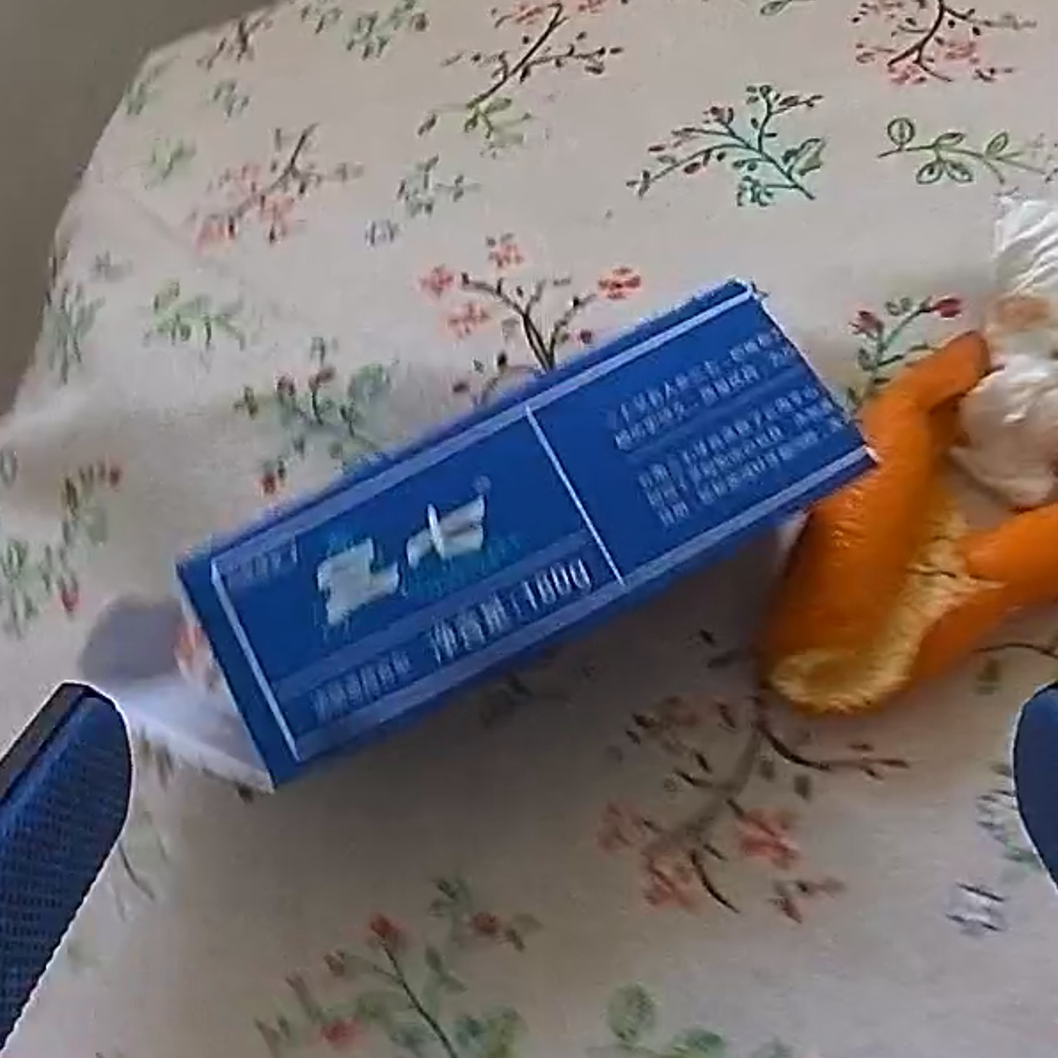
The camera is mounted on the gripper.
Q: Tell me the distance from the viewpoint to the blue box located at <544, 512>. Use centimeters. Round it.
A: 17 centimeters
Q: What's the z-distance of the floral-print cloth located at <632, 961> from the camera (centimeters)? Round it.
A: 18 centimeters
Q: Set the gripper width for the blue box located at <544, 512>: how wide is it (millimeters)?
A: 38 millimeters
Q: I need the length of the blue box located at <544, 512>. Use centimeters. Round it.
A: 11 centimeters
